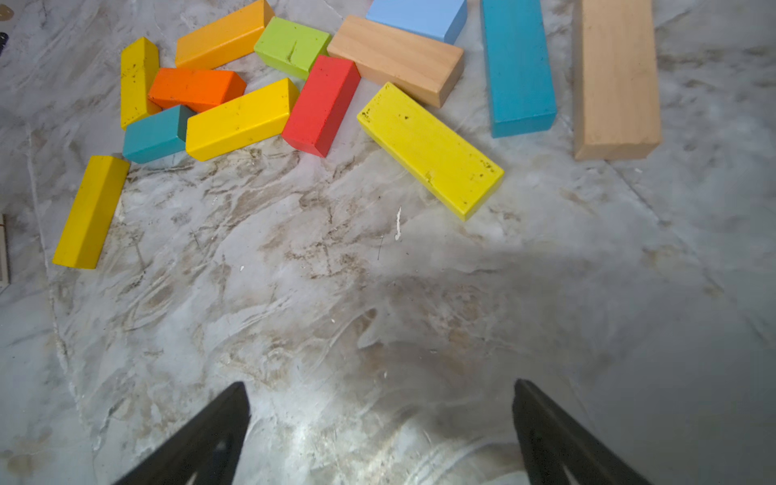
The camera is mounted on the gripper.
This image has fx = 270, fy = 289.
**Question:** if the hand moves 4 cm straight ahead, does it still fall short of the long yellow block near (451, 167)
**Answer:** Yes.

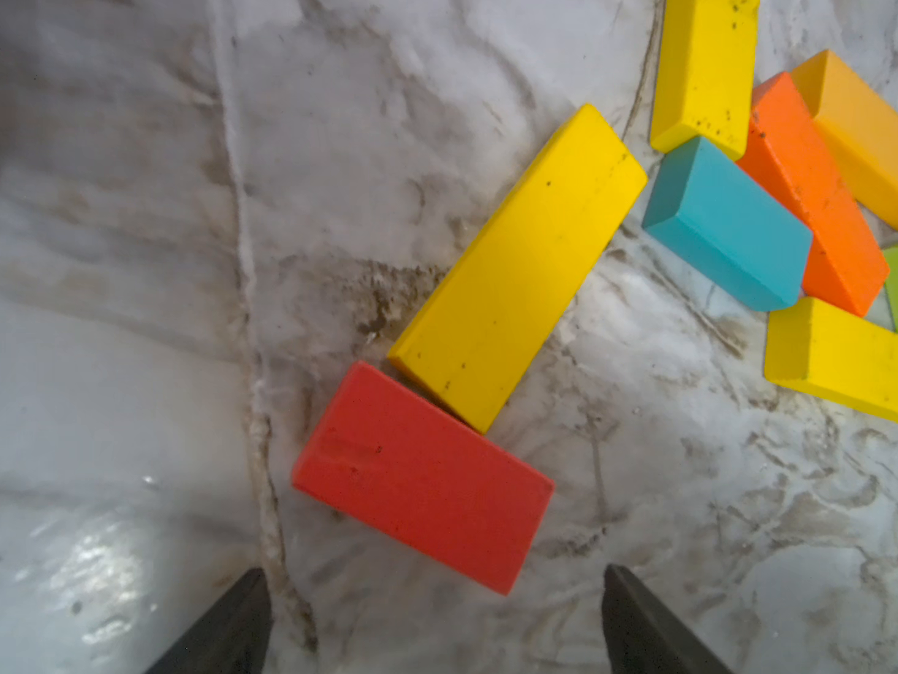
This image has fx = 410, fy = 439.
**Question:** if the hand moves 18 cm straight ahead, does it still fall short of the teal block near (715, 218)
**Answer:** No.

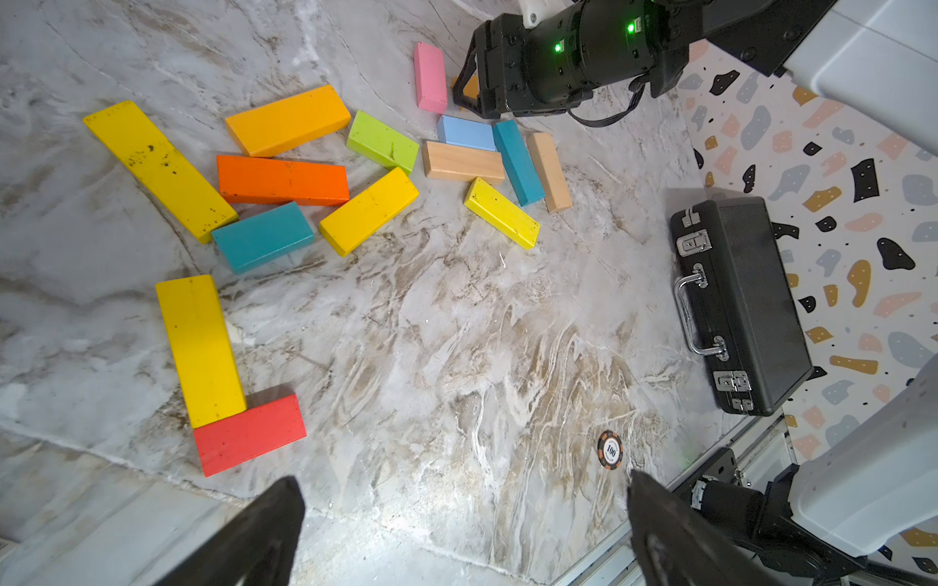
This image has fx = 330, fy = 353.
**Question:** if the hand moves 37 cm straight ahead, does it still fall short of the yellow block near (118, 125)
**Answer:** No.

